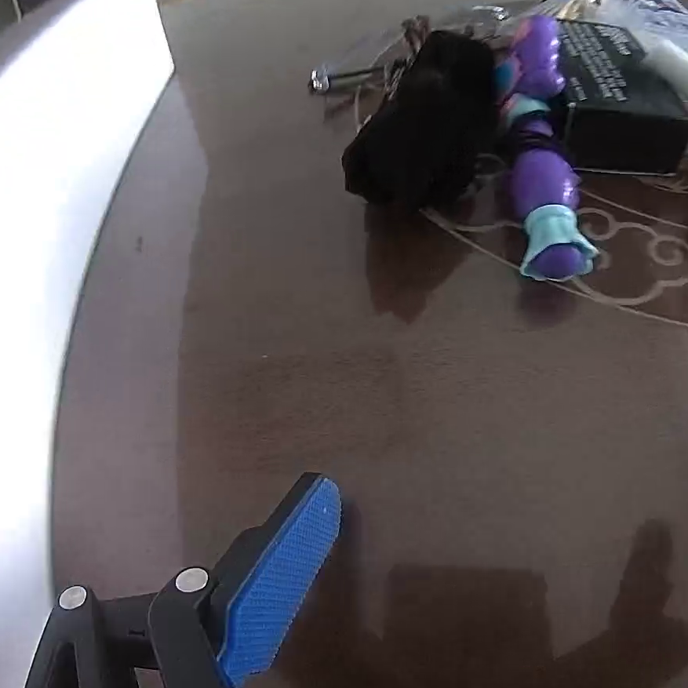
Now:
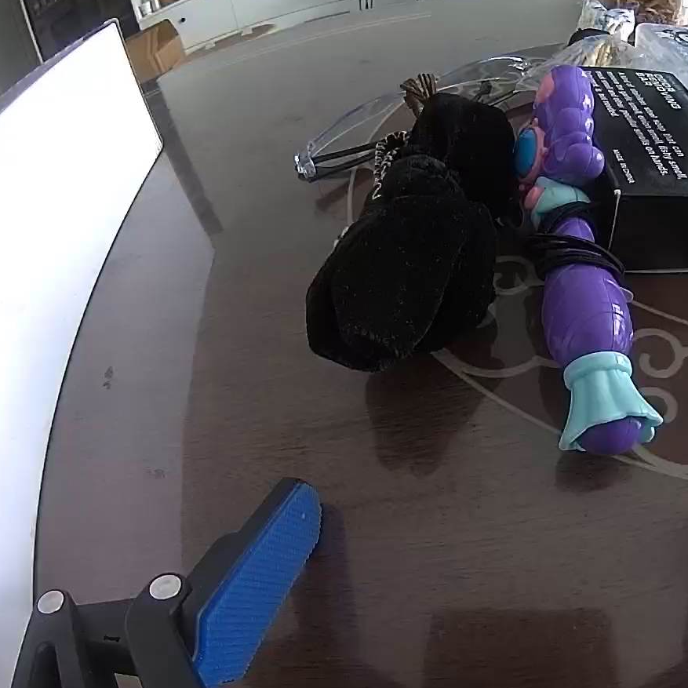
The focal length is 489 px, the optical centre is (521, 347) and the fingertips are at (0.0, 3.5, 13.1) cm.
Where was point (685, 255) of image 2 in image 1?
[621, 157]
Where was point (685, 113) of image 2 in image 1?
[633, 58]
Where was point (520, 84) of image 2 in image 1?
[499, 30]
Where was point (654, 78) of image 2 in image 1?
[612, 31]
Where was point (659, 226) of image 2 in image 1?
[602, 134]
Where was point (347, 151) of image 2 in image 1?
[353, 73]
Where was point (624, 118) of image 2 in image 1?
[582, 57]
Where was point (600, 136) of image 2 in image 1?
[562, 67]
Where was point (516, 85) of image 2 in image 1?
[496, 31]
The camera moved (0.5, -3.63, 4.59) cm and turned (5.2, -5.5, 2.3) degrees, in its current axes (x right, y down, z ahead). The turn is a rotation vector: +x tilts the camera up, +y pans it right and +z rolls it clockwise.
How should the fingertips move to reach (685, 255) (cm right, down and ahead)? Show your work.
Same point in image 1: (621, 157)
Lens distortion: too large to triangulate
Estimated depth ≈ 15.6 cm
Right of the camera ≈ 5.5 cm
Down from the camera ≈ -3.1 cm
From the fingertips = (right, down, depth) − fingertips = (5.5, -3.1, 15.6) − (0.0, 3.5, 13.1) = (5.5, -6.6, 2.5) cm
Between the fingers? no
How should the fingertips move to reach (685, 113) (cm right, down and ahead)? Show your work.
Same point in image 1: (633, 58)
Lens distortion: too large to triangulate
Estimated depth ≈ 16.7 cm
Right of the camera ≈ 6.4 cm
Down from the camera ≈ -9.1 cm
From the fingertips = (right, down, depth) − fingertips = (6.4, -9.1, 16.7) − (0.0, 3.5, 13.1) = (6.4, -12.6, 3.6) cm
Between the fingers? no
